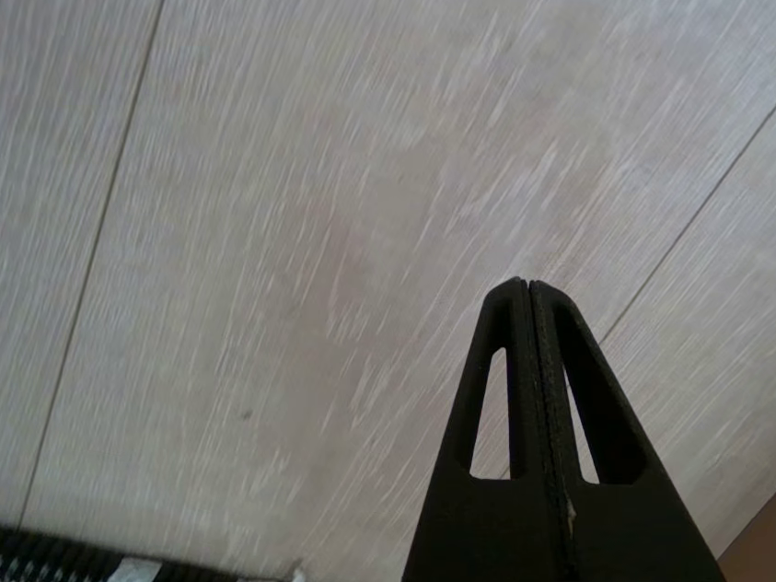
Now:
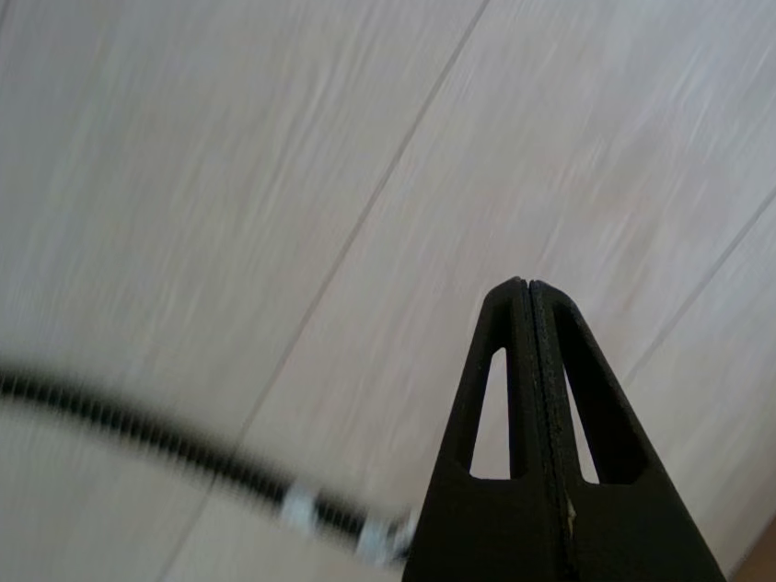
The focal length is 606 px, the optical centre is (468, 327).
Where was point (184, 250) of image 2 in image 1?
out of view
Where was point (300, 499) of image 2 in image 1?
out of view
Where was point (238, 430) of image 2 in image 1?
[15, 516]
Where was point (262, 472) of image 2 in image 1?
[68, 563]
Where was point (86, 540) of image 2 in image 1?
out of view
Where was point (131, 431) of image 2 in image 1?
out of view
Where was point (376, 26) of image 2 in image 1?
out of view
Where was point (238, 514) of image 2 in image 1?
out of view
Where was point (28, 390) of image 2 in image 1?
out of view
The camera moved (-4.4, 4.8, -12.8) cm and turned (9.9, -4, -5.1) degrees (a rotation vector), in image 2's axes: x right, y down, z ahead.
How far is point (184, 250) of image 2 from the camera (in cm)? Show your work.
Match in image 1: out of view, so can't triangulate
Estimated depth ~ 34.9 cm
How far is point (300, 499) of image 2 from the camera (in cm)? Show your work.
Match in image 1: out of view, so can't triangulate
Estimated depth ~ 40.7 cm
